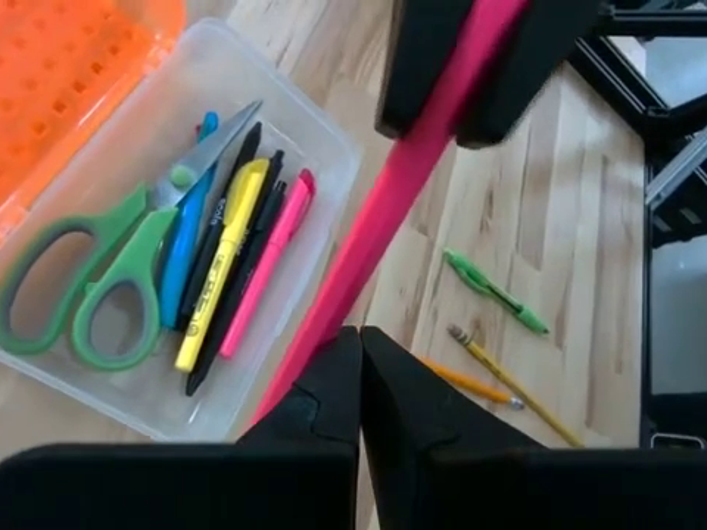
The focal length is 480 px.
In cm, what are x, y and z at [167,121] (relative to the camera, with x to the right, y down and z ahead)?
(-10.9, -8.4, 27.2)

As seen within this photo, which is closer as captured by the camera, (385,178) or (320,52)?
(385,178)

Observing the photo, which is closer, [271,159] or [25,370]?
[25,370]

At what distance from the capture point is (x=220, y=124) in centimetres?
29.1

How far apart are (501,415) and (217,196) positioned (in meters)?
0.28

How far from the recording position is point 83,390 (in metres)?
0.22

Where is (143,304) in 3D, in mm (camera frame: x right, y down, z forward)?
(-107, 20, 236)

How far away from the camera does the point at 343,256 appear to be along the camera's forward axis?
0.09 meters

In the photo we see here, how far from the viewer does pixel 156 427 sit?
24.0 centimetres

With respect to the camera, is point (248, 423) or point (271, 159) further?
point (271, 159)

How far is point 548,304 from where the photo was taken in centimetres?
46.9

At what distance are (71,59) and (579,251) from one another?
0.49 meters

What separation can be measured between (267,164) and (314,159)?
0.141 feet

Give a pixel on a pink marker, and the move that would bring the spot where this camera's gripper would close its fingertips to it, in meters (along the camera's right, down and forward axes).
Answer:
[396,206], offset (0.005, -0.029, -0.032)

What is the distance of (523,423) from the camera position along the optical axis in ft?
1.34

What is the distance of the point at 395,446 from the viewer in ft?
0.23

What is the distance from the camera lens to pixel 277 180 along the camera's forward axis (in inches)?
12.39

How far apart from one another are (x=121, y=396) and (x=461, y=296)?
269 mm
